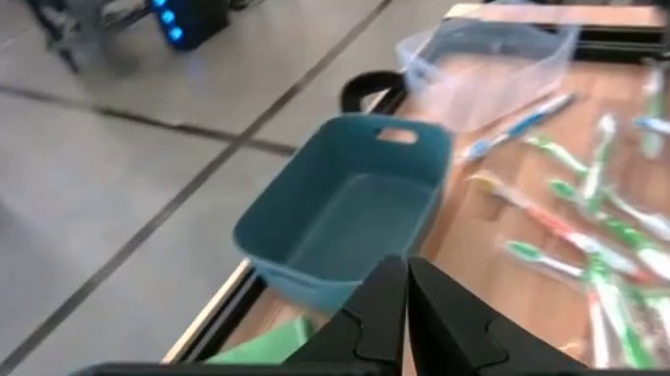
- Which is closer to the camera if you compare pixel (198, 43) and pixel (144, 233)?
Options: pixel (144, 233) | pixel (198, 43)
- pixel (144, 233)
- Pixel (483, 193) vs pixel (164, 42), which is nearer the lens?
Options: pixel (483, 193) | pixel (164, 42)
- pixel (483, 193)
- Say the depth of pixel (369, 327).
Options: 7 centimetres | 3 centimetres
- 7 centimetres
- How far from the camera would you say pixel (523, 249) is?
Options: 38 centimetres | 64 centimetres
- 38 centimetres
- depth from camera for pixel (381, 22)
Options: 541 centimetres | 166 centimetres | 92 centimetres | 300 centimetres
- 300 centimetres
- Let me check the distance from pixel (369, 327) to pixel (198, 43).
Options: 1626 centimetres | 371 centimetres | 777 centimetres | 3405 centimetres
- 371 centimetres
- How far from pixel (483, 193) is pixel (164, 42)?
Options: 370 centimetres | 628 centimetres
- 370 centimetres
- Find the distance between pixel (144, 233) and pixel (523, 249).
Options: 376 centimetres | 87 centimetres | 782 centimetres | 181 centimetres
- 181 centimetres
